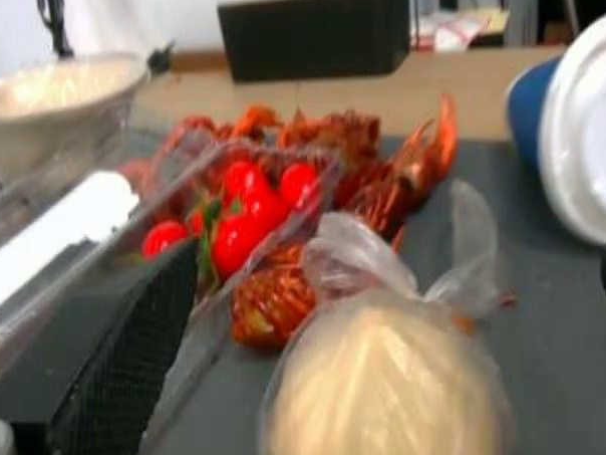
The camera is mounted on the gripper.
From the viewpoint, pixel x=169, y=1 is farther than pixel x=358, y=77 by approximately 0.191 m.
Comparing pixel x=181, y=418 and pixel x=502, y=423, the smaller distance from the camera belongs to pixel x=502, y=423.
The range from the camera to pixel x=166, y=48 is 0.786 m.
Pixel x=560, y=134 lies at roughly 0.232 m from the camera.
Pixel x=26, y=279 sits 0.297 m from the camera.
A straight line from pixel x=26, y=279 to pixel x=166, y=48 would be 0.544 m long.
